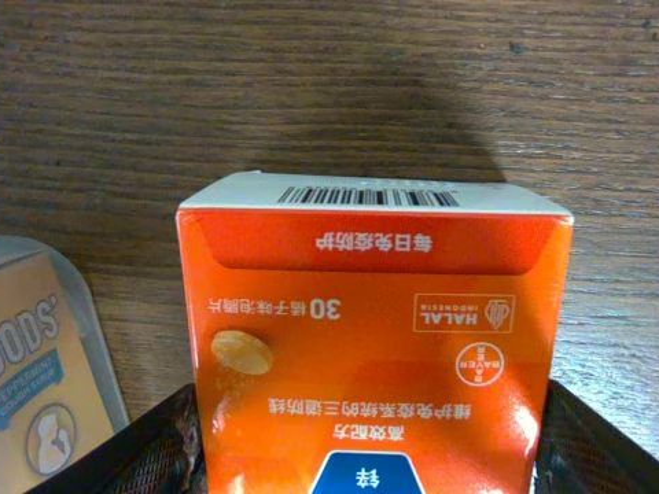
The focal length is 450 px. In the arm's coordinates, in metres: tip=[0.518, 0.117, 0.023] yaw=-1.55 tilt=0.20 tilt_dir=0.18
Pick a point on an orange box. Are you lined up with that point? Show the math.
Orange box: pixel (376, 316)
Where the gripper would land: (350, 409)
Offset right in the picture ≈ 0.005 m
Offset up in the picture ≈ 0.026 m
Picture right, in the arm's axes = (cos(yaw), sin(yaw)) = (cos(-1.55), sin(-1.55)) = (0.021, -1.000)
Picture up, in the arm's axes = (-sin(yaw), cos(yaw)) = (1.000, 0.021)
Move = offset right × picture right + offset up × picture up = 0.005 × (0.021, -1.000) + 0.026 × (1.000, 0.021) = (0.026, -0.004) m
Target = tip + move = (0.518, 0.117) + (0.026, -0.004) = (0.544, 0.113) m
Length of the move = √(0.026² + (-0.004)²) = 0.026 m
Lined up (within 0.02 m)? 0.026 ≥ 0.02, so no
